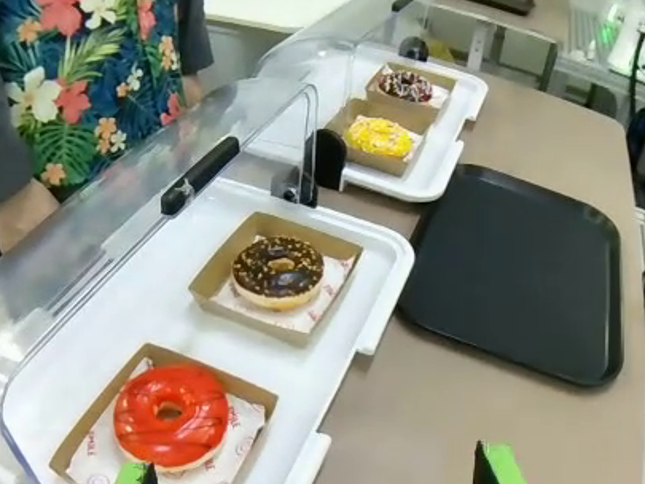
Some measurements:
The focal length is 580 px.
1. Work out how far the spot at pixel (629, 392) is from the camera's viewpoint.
21.2 in
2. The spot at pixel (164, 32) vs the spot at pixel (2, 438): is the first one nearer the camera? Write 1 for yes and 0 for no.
0
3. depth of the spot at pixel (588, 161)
35.9 in
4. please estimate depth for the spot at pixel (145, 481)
5.4 in
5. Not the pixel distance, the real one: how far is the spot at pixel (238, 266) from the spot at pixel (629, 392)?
17.1 in
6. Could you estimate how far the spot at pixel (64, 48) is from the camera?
24.4 in
